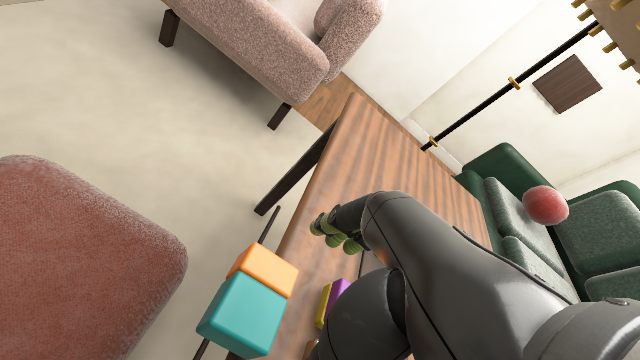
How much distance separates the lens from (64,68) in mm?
1136

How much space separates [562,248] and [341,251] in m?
2.448

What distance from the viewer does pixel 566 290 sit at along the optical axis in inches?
67.58

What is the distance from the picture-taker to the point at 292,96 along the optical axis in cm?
143.0

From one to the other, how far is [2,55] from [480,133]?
11.762ft

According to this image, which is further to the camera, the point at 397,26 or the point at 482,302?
the point at 397,26

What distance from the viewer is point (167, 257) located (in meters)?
0.729

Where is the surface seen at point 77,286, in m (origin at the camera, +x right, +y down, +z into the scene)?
(-0.532, 0.234, 0.590)

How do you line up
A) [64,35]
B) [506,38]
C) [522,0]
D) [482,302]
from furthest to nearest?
[506,38]
[522,0]
[64,35]
[482,302]

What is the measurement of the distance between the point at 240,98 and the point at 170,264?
1222 millimetres

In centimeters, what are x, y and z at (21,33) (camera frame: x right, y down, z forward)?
(-123.0, -60.4, 110.8)

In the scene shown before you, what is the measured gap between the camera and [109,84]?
121.8 centimetres

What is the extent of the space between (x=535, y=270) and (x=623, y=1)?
1.337 metres

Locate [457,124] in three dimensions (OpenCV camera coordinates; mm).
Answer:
(983, -397, 1923)

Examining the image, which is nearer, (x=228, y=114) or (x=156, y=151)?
(x=156, y=151)

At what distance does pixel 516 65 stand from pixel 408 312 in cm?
322.9

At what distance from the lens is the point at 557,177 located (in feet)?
10.084

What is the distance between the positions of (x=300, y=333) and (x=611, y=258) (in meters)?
2.361

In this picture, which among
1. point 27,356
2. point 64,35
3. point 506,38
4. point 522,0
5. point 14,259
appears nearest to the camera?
point 27,356

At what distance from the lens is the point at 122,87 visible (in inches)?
49.17

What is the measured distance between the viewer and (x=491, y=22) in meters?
2.318

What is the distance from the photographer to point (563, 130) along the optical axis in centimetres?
275.2
